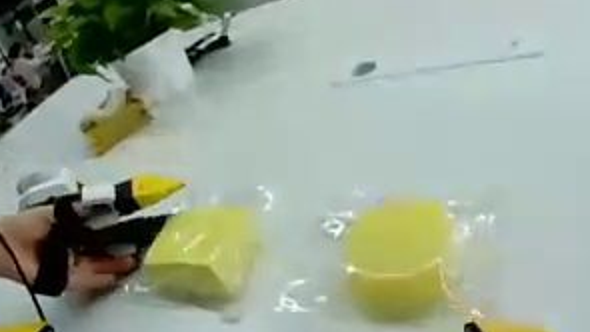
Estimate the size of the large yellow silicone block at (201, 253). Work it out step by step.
Physical size ≈ 8.6 cm
Edges: (195, 301), (208, 206)
Size in pixels = √((208 - 195)² + (301 - 206)²) = 96 px
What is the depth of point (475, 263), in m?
0.252
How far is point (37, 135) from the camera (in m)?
1.256
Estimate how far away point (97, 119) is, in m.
0.758
